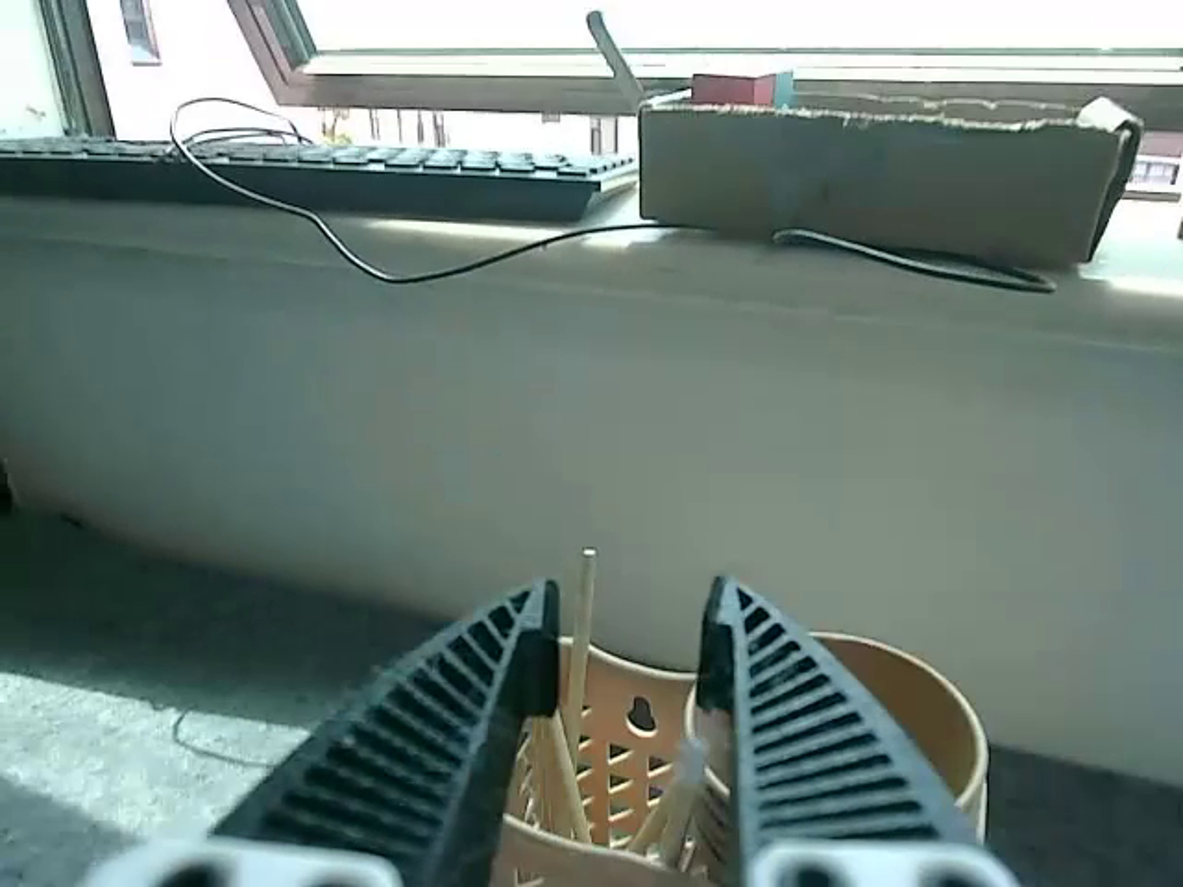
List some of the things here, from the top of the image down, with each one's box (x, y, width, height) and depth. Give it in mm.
1. red block: [691, 74, 87, 31], 361 mm
2. cardboard box: [640, 94, 502, 174], 297 mm
3. black cable: [166, 128, 150, 31], 459 mm
4. black keyboard: [0, 139, 638, 83], 396 mm
5. beige plastic utensil holder: [684, 632, 305, 246], 218 mm
6. beige plastic utensil holder: [494, 647, 212, 240], 301 mm

